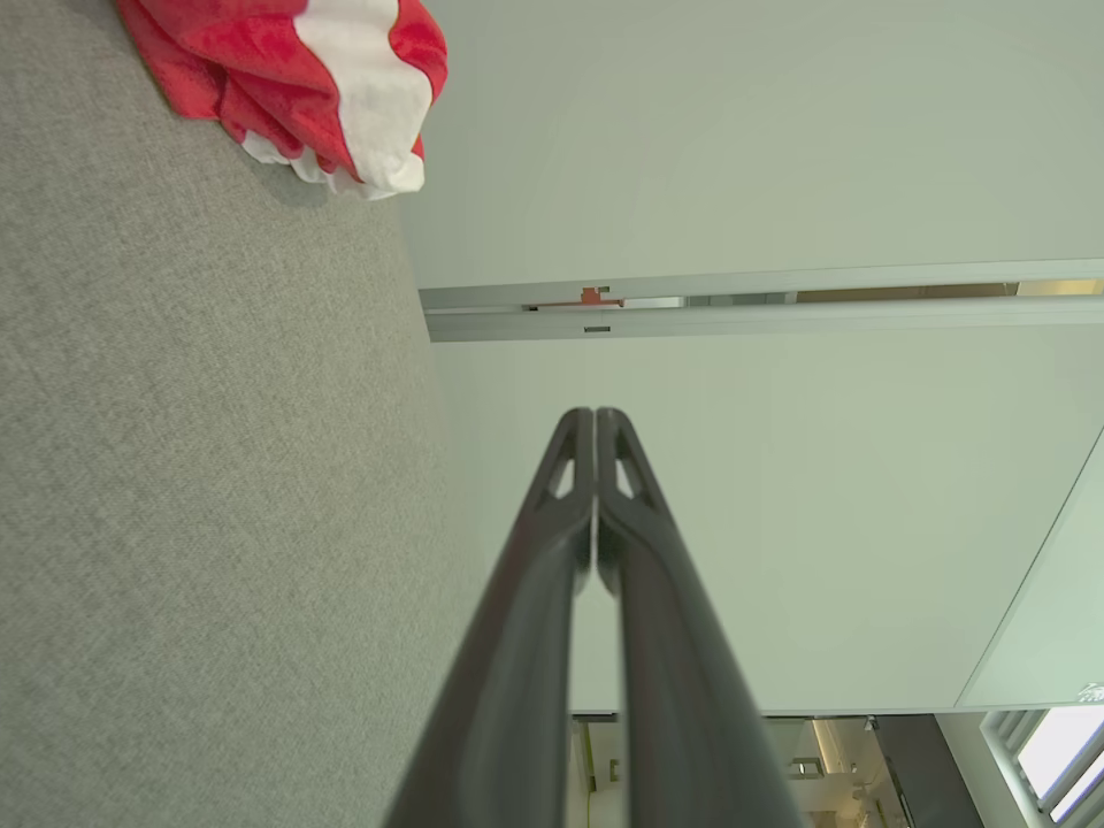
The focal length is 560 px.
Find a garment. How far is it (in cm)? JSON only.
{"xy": [317, 73], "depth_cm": 19.3}
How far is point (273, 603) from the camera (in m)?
0.227
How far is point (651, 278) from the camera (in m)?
0.731
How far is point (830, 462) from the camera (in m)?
0.865
